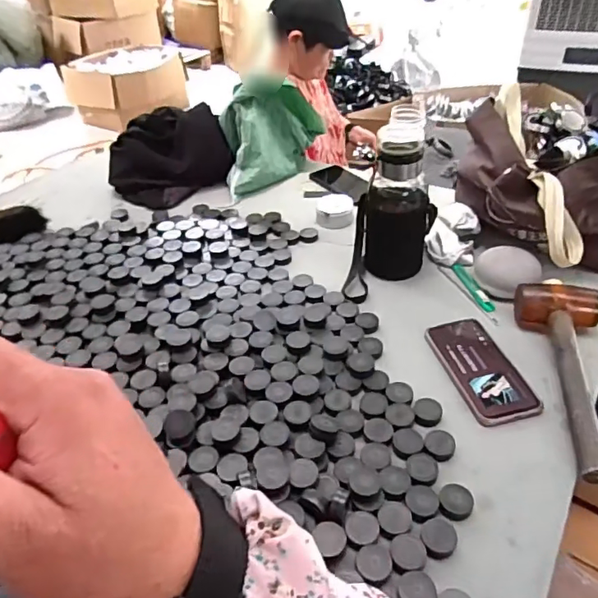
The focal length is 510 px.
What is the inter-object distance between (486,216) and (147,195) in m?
0.646

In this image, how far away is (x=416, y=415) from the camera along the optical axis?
58.9 cm

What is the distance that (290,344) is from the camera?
0.684m

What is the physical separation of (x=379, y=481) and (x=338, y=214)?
1.724 feet

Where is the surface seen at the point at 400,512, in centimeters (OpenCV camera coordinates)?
(9.9, 20.9, 50.3)

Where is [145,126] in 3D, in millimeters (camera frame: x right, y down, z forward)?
(-315, -355, 1054)

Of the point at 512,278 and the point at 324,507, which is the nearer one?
the point at 324,507

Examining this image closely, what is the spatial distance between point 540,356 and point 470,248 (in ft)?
0.740

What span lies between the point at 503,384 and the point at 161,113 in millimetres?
844

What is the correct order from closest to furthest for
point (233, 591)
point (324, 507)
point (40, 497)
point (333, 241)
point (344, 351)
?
point (40, 497), point (233, 591), point (324, 507), point (344, 351), point (333, 241)

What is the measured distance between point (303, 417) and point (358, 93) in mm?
1973

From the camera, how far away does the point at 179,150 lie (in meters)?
1.073

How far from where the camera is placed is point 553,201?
68.7 cm

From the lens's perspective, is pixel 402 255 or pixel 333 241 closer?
pixel 402 255

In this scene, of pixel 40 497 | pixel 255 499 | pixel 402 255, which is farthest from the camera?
pixel 402 255

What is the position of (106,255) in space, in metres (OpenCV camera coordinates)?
(-0.323, -0.074, 0.861)

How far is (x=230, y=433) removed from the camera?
21.86 inches

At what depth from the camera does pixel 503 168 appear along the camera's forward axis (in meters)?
0.741

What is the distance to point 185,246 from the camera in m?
0.875

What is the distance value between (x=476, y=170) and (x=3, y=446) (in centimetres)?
76.2

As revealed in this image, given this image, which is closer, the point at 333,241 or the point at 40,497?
the point at 40,497

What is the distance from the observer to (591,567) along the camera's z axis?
3.448ft

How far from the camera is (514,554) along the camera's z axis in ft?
1.542
